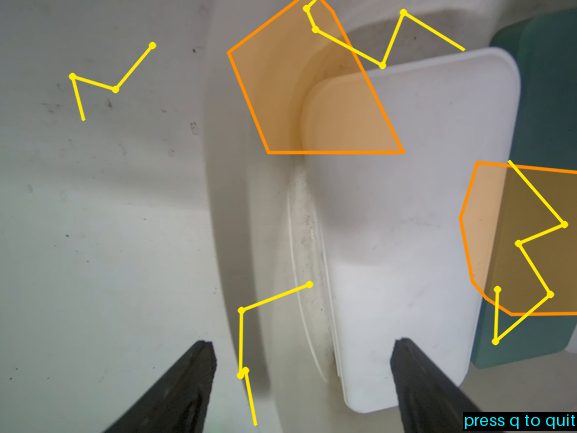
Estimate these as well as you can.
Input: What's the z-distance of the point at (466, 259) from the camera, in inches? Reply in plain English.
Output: I'd estimate 4.8 inches.
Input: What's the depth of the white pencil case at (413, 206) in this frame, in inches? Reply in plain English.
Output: Maybe 4.3 inches.
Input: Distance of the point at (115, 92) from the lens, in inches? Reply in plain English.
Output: Looks like 4.5 inches.
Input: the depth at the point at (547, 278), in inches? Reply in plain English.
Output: Looks like 5.3 inches.
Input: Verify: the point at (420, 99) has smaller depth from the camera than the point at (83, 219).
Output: yes
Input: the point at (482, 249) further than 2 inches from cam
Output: yes
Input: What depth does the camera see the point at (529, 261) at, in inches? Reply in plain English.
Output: 5.1 inches.
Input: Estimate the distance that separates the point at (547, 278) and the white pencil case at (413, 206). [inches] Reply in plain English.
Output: Roughly 4.3 inches in a straight line.
